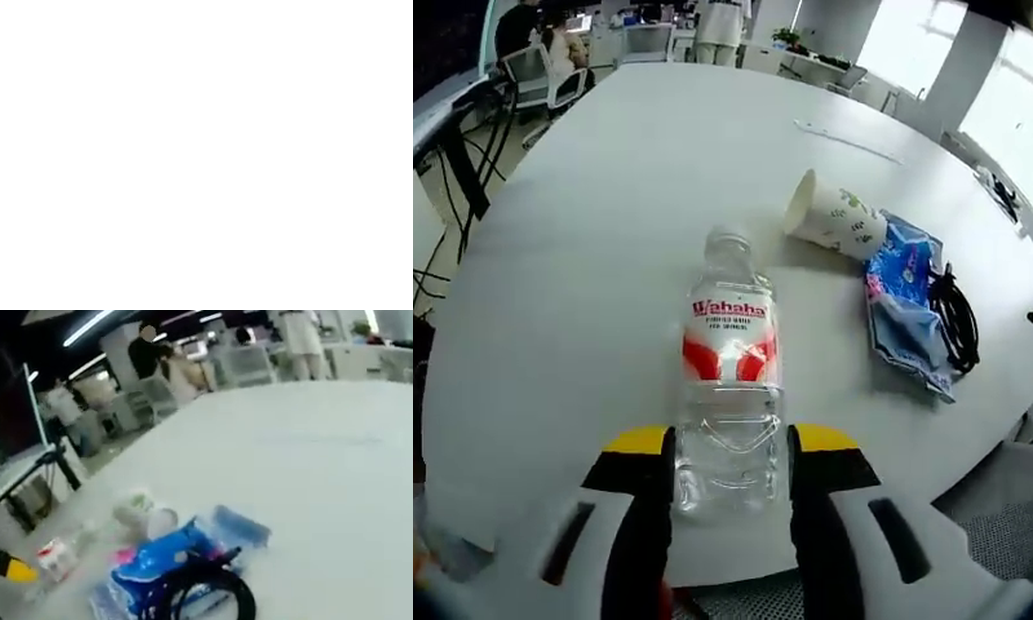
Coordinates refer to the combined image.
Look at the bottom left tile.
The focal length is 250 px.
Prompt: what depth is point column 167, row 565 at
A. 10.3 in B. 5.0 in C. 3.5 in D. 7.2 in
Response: A. 10.3 in

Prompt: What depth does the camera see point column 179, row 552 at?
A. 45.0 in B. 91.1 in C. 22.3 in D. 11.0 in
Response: D. 11.0 in

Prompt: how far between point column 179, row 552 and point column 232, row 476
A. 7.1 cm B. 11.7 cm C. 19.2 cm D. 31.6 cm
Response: C. 19.2 cm

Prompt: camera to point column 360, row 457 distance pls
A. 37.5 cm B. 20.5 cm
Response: A. 37.5 cm

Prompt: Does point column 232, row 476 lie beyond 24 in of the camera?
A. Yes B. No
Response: B. No

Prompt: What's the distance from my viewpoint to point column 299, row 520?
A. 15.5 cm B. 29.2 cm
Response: B. 29.2 cm

